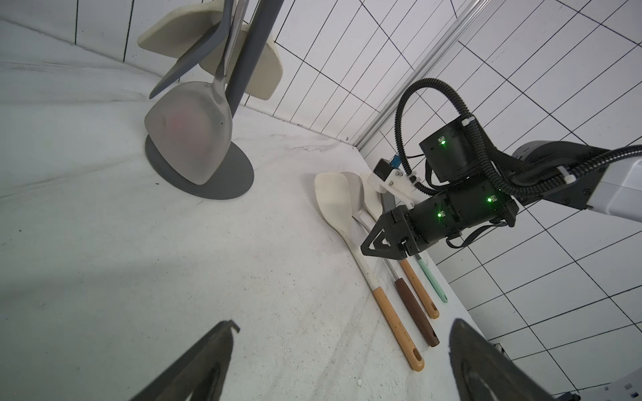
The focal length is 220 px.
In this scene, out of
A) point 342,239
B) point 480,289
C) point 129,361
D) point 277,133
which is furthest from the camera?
point 480,289

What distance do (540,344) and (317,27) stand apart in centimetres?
84.7

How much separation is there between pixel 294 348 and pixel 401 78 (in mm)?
756

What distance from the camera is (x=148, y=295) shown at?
19.5 cm

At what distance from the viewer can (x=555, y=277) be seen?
0.516 metres

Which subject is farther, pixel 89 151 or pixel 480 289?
pixel 480 289

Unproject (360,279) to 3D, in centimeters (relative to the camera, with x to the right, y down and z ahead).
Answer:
(5.1, 12.8, 39.8)

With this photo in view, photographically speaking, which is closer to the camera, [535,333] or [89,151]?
[89,151]

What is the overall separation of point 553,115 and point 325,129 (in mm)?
579

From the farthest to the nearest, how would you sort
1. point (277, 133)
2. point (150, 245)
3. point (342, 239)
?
point (277, 133)
point (342, 239)
point (150, 245)

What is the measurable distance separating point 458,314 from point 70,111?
75.4 cm

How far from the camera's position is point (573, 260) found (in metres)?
0.498

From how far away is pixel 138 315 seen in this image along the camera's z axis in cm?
18.4

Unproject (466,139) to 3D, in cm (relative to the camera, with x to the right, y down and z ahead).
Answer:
(15.9, -6.9, 26.6)

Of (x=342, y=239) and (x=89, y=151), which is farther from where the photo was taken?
(x=342, y=239)

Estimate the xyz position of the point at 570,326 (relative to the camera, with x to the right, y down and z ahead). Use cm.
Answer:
(52.7, 26.1, 49.7)

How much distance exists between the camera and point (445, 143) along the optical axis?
27.2 centimetres

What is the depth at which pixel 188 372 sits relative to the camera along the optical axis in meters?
0.066

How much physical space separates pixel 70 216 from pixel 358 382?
0.332 metres

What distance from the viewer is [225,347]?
86 millimetres

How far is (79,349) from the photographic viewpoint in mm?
155

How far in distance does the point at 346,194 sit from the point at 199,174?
28.9 cm

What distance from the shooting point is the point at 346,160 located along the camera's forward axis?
681mm
